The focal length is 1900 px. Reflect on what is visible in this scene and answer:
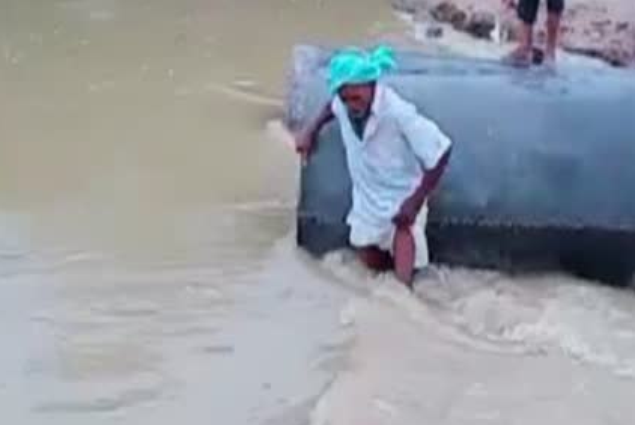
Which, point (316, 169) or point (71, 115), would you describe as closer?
point (316, 169)

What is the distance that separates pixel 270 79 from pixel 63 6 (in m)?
2.77

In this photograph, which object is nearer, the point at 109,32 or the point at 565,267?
the point at 565,267

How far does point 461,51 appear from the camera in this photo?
11383mm

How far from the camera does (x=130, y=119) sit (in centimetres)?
957

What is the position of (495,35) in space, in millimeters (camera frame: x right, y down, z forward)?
(1101, -1092, 11721)

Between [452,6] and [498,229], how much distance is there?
5520mm

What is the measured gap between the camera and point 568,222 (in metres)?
6.94

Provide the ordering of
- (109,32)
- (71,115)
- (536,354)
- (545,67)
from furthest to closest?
(109,32) → (71,115) → (545,67) → (536,354)

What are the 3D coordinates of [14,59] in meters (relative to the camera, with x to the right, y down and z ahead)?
(-1.75, -0.88, 11.03)

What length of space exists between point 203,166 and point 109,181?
49cm

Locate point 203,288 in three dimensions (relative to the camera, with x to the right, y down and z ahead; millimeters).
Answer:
(-425, 285, 7128)

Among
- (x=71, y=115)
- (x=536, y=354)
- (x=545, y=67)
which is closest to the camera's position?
(x=536, y=354)

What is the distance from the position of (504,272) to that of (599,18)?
495cm

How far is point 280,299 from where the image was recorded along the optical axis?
697 cm

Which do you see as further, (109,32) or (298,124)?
(109,32)

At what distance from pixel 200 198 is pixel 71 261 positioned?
99 centimetres

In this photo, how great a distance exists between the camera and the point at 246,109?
9853mm

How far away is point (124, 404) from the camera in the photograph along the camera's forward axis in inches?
236

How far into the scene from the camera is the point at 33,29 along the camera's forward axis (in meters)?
12.0

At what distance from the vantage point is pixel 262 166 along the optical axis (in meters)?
8.73

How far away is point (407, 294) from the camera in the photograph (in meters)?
6.94

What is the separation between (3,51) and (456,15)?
2.91m
